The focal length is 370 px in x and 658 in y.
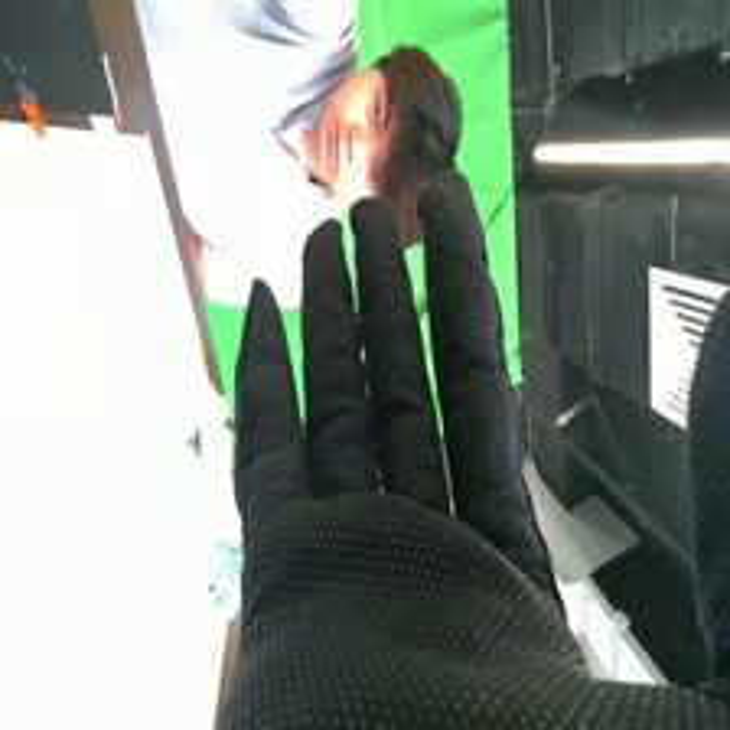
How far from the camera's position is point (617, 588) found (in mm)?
2797

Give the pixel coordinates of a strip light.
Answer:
(633, 154)

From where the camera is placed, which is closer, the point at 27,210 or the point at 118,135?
the point at 27,210

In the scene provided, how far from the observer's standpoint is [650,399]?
2.03 m

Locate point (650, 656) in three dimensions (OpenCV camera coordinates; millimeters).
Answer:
(1944, 1143, 2519)

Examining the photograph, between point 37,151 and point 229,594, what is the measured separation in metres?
0.26

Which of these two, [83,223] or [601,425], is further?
[601,425]

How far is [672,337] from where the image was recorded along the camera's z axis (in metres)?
1.85

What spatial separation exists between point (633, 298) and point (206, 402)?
2.31 meters

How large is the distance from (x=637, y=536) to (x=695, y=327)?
4.983ft

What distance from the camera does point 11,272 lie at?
199 millimetres

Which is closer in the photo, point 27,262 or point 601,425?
point 27,262

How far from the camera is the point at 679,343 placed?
1.82 metres

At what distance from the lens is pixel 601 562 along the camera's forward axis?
289.9 cm

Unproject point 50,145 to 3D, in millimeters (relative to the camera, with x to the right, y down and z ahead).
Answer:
(-214, -82, 245)

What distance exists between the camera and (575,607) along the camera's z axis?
2983 millimetres

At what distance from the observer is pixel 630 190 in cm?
197.8

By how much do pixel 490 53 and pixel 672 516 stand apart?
6.804ft
